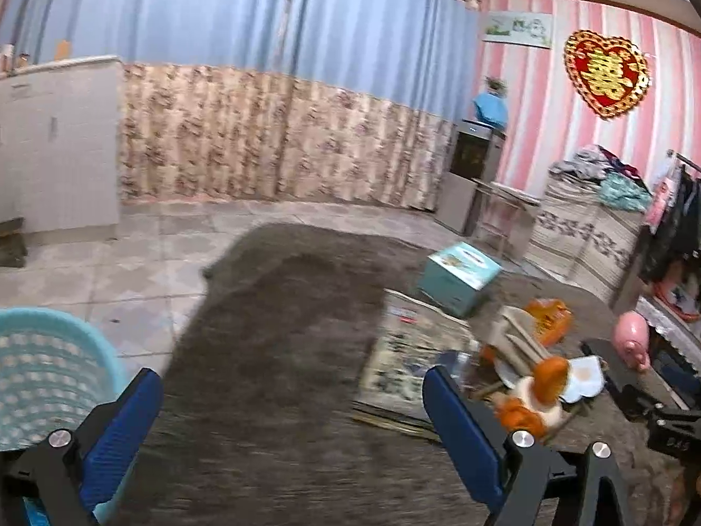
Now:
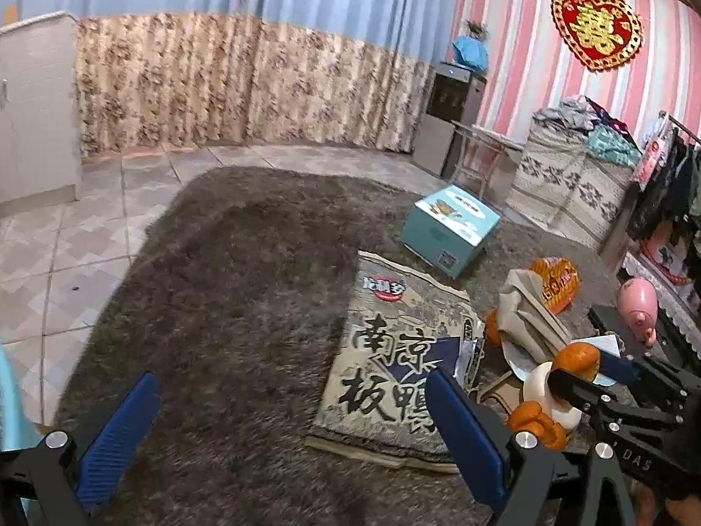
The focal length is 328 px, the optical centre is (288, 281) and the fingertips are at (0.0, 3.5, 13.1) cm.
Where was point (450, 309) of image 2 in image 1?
[453, 331]
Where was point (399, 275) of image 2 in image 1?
[416, 306]
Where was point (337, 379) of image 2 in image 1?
[370, 371]
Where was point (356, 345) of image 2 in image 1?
[383, 349]
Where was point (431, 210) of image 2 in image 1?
[443, 262]
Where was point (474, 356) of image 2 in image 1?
[468, 362]
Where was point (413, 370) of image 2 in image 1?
[422, 368]
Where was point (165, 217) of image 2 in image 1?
[225, 262]
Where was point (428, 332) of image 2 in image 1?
[436, 345]
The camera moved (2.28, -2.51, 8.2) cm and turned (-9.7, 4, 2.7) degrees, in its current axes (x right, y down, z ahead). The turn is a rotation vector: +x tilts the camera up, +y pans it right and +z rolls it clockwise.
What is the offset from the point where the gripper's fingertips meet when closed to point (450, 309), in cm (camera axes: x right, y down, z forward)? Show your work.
Same point in image 1: (453, 331)
Lens distortion: too large to triangulate
Depth by eye ≈ 18.6 cm
Right of the camera ≈ 10.1 cm
Down from the camera ≈ 1.7 cm
From the fingertips = (right, down, depth) - fingertips = (10.1, 1.7, 18.6) - (0.0, 3.5, 13.1) = (10.1, -1.8, 5.5) cm
Would closing now pinch that exact spot? no
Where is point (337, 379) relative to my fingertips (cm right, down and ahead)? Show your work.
Same point in image 1: (370, 371)
Lens distortion: small
With the camera's turn undone = (370, 371) rotated by (9.7, -4, -2.7) degrees = (347, 309)
Shift in y = 309 - 379 = -70 px
Pixels from centre = 309 - 281 = 28 px
Depth = (focal length * move down - pixels from centre * move ahead) / shift = (328 * (-2.51) - 28 * 8.2) / (-70) = (-823.28 - 229.6) / (-70) = -1052.88 / (-70) = 15.0 cm
Right of the camera ≈ 2.3 cm
Down from the camera ≈ 4.7 cm
From the fingertips = (right, down, depth) - fingertips = (2.3, 4.7, 15.0) - (0.0, 3.5, 13.1) = (2.3, 1.2, 1.9) cm
Would closing now pinch that exact spot? no
